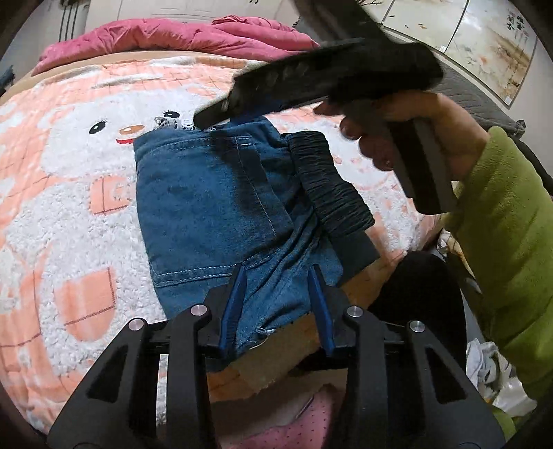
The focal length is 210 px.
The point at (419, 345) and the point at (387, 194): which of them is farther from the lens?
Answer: the point at (387, 194)
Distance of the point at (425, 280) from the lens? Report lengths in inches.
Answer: 8.1 in
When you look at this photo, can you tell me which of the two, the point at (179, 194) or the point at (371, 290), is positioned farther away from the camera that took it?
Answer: the point at (371, 290)
